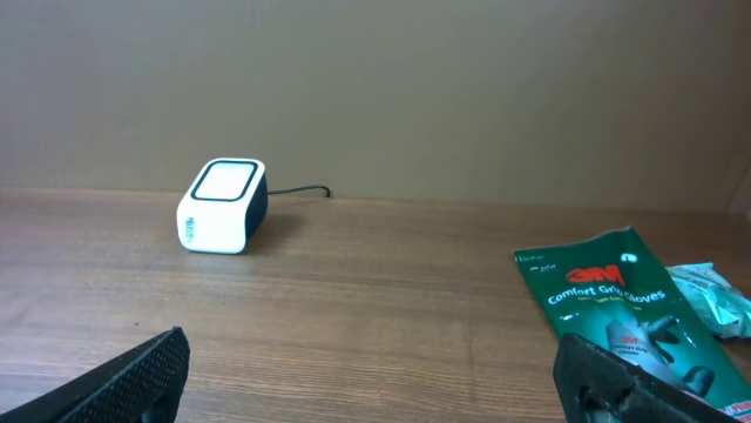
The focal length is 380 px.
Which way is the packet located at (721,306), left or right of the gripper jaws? right
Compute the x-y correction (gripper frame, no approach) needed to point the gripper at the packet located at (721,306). 327 millimetres right and 158 millimetres down
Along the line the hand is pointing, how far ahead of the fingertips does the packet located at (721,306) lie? 216 millimetres
